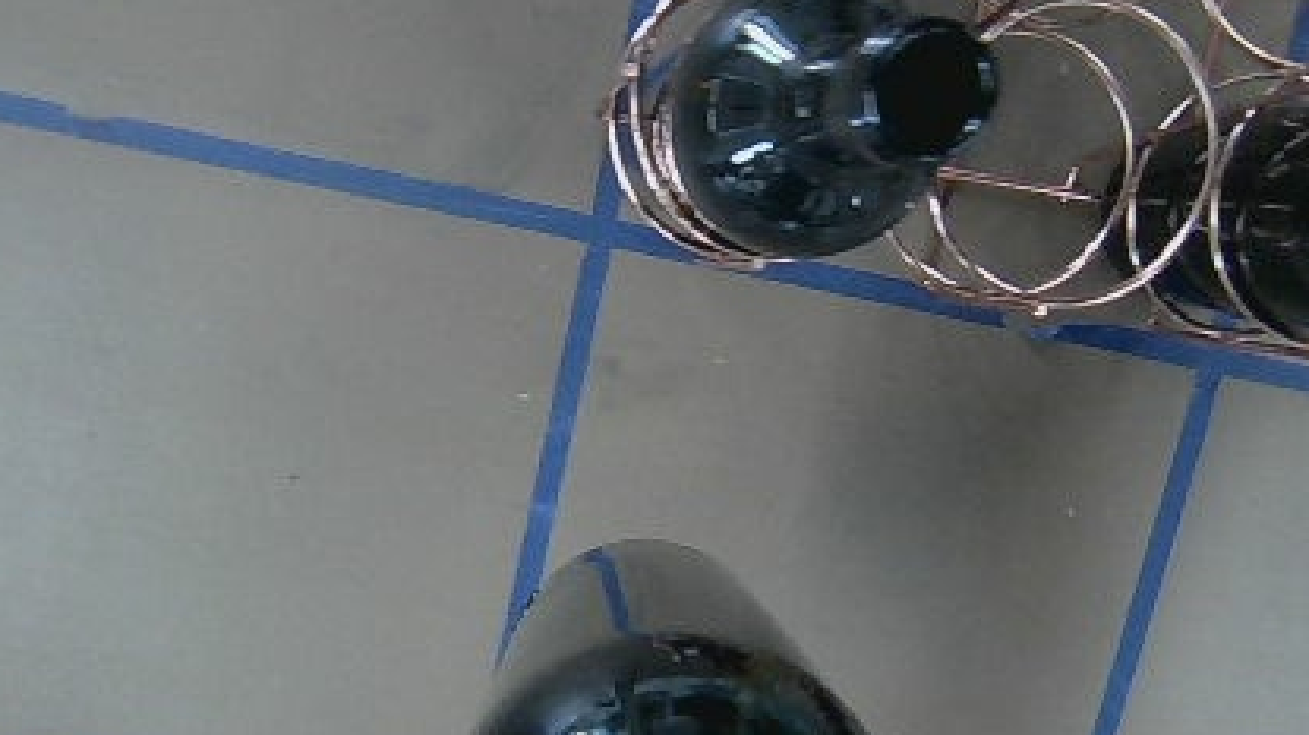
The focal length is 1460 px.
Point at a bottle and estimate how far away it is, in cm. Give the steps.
Position in the image: (799, 181)
Edges: (721, 10), (911, 199)
Apparent size = sqrt((911 - 721)^2 + (199 - 10)^2) = 268 px
Real size: about 6.8 cm
Distance from the camera = focal length * real size / apparent size = 1460 * 6.8 / 268 = 37.0 cm
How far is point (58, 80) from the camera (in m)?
0.502
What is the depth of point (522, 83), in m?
0.514
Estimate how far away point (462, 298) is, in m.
0.528
